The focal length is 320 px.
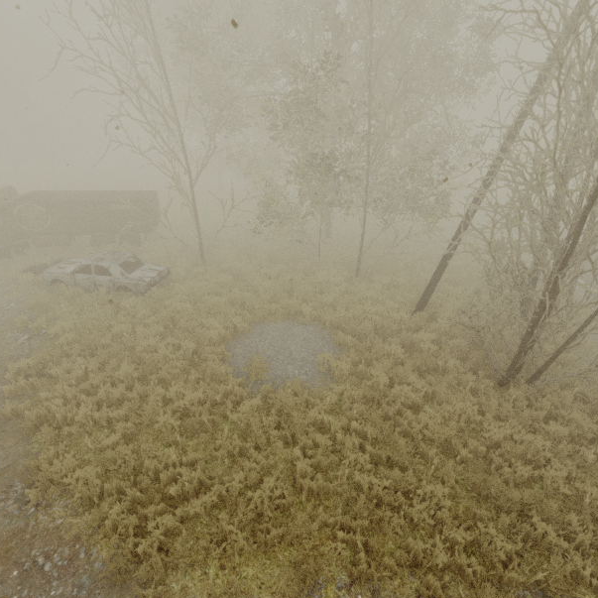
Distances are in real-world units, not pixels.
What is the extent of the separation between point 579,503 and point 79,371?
1096 centimetres

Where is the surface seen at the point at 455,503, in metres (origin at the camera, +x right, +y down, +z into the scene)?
(2.85, 3.70, 5.66)

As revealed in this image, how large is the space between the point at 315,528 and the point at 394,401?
3.48 meters

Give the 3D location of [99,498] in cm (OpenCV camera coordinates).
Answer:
(-349, 350, 561)

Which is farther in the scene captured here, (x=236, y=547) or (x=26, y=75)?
(x=26, y=75)

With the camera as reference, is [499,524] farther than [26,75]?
No

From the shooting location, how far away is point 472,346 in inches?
340

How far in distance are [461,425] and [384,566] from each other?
3.20 metres

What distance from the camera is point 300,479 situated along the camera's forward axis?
18.7 ft

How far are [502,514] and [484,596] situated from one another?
117 centimetres

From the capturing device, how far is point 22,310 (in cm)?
1116

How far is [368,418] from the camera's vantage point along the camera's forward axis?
703cm

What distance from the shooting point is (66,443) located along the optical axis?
6406 mm

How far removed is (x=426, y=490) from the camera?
17.6 feet

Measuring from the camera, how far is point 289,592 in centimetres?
451

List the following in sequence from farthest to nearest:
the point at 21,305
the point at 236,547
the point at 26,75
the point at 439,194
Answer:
the point at 26,75 > the point at 439,194 > the point at 21,305 > the point at 236,547

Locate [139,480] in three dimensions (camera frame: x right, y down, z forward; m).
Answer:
(-2.82, 3.22, 5.67)

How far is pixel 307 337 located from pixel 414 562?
623cm

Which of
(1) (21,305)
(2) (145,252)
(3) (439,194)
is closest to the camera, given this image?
(1) (21,305)

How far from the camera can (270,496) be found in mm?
5714

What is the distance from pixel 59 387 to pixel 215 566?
568cm

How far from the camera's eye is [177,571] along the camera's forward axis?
469 cm
